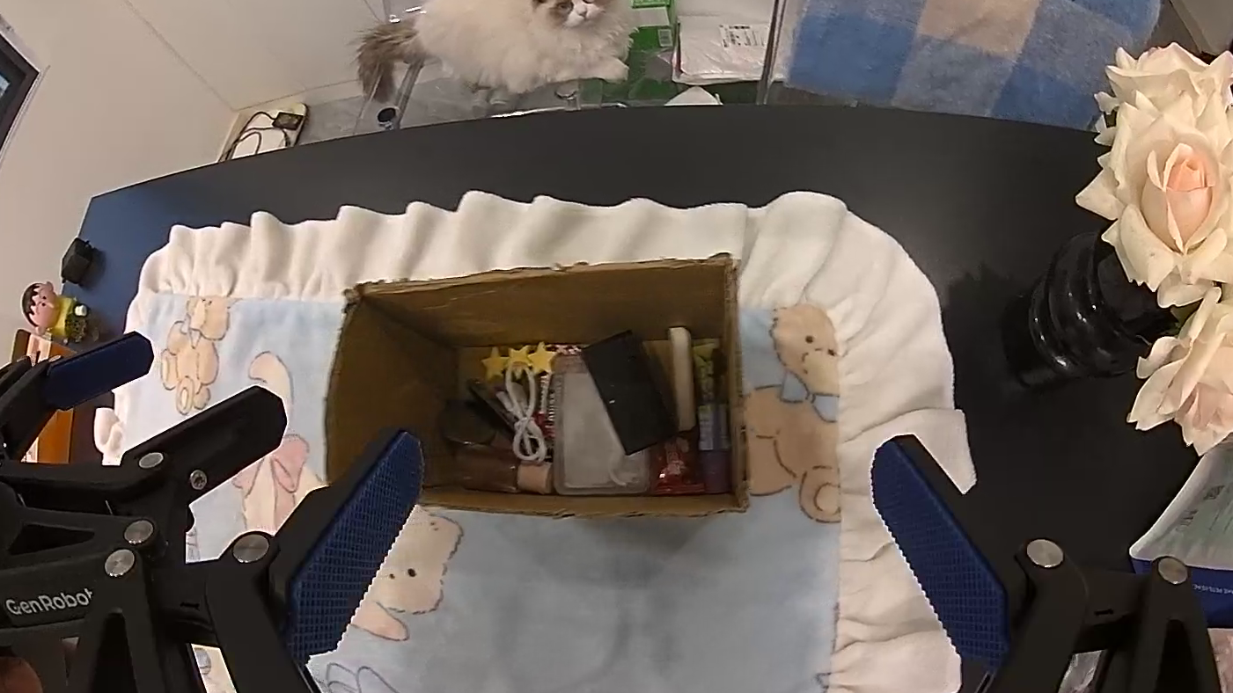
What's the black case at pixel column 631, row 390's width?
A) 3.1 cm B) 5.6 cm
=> A
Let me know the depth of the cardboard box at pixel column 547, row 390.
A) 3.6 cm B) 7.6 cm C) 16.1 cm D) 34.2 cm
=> D
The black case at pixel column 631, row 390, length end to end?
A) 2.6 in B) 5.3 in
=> A
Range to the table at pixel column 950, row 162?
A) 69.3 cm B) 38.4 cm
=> B
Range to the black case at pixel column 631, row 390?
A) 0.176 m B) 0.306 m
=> B
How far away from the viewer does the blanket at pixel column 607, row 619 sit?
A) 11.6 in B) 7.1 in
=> A
